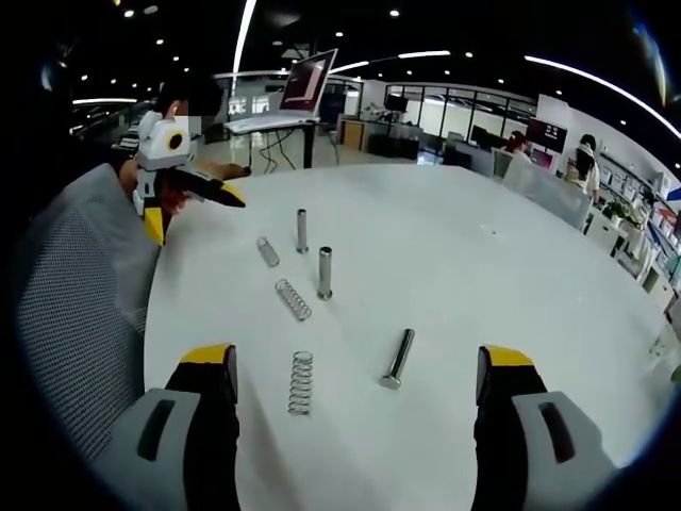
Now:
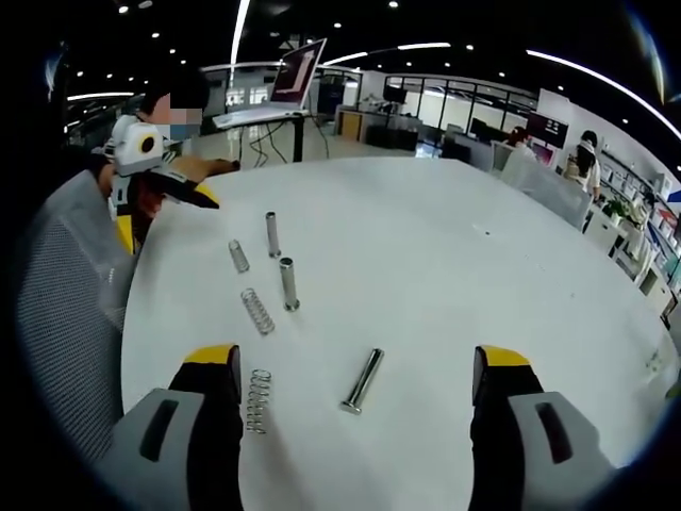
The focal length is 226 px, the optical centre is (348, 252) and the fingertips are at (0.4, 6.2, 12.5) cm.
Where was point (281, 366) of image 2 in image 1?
[320, 349]
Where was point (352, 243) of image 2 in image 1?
[373, 240]
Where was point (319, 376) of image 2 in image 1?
[357, 355]
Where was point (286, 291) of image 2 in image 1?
[322, 279]
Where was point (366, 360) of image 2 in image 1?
[399, 339]
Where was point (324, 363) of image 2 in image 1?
[360, 344]
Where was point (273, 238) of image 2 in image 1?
[302, 235]
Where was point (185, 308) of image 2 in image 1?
[216, 300]
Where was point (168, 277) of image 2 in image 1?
[194, 272]
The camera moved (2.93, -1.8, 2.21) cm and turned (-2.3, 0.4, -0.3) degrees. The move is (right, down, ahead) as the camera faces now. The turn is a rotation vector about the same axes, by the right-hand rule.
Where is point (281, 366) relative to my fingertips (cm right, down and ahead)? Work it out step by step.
In image 1: (320, 349)
Lens distortion: too large to triangulate
Depth ≈ 16.3 cm
Right of the camera ≈ -5.5 cm
Down from the camera ≈ 9.4 cm
From the fingertips = (right, down, depth) - fingertips = (-5.5, 9.4, 16.3) - (0.4, 6.2, 12.5) = (-5.9, 3.2, 3.8) cm
Would closing now pinch that exact spot? no
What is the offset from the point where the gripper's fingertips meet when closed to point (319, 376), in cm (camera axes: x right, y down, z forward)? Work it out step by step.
In image 1: (357, 355)
Lens distortion: too large to triangulate
Depth ≈ 16.1 cm
Right of the camera ≈ -2.3 cm
Down from the camera ≈ 9.9 cm
From the fingertips = (right, down, depth) - fingertips = (-2.3, 9.9, 16.1) - (0.4, 6.2, 12.5) = (-2.7, 3.7, 3.6) cm
Would closing now pinch that exact spot? no
